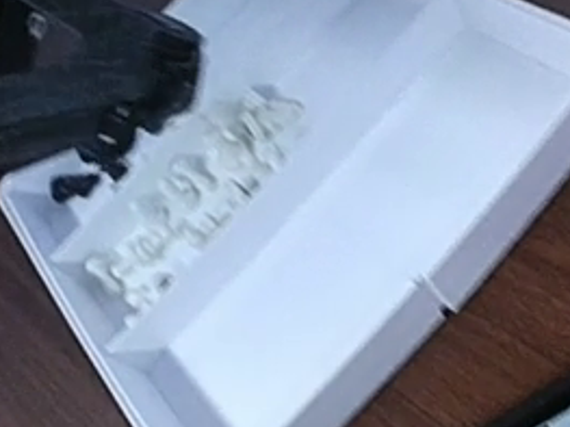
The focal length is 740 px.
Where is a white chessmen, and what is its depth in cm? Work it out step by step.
Pixel: (206, 185)
Edges: (106, 290), (284, 97)
Span in the image = √((284 − 106)² + (290 − 97)²) = 263 px
Physical span ≈ 15.1 cm
Distance = focal length × physical span ÷ span in the image = 740 × 15.1 ÷ 263 = 42.5 cm
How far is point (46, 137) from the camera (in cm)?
16.5
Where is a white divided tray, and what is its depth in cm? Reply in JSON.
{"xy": [438, 102], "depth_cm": 38.2}
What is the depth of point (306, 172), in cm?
37.6
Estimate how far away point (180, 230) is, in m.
0.406
